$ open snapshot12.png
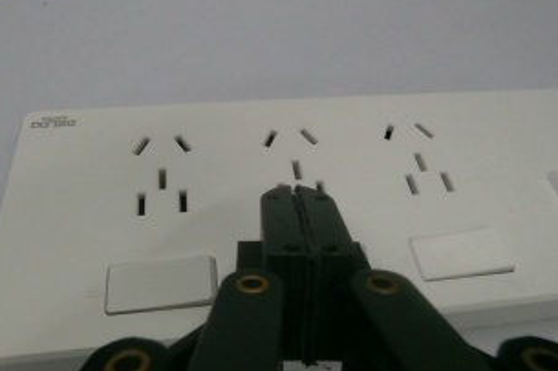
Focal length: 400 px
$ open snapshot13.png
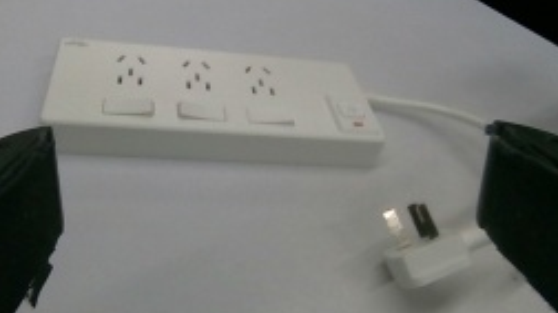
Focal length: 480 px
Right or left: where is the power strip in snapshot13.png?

Left.

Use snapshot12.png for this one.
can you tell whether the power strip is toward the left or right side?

Right.

